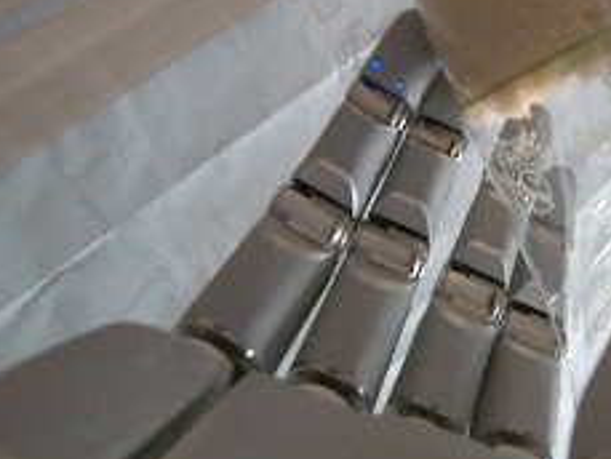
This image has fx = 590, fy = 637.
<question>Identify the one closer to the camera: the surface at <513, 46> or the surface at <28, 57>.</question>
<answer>The surface at <513, 46>.</answer>
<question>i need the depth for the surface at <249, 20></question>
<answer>Approx. 0.552 m.</answer>
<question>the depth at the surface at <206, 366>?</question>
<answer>Approx. 0.081 m.</answer>
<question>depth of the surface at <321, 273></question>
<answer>Approx. 0.109 m.</answer>
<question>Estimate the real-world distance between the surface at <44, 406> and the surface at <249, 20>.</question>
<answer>Approx. 0.514 m.</answer>
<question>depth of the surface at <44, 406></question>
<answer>Approx. 0.072 m.</answer>
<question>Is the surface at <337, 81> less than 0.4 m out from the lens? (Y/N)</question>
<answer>N.</answer>
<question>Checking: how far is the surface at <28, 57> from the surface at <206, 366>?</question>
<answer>Approx. 0.299 m.</answer>
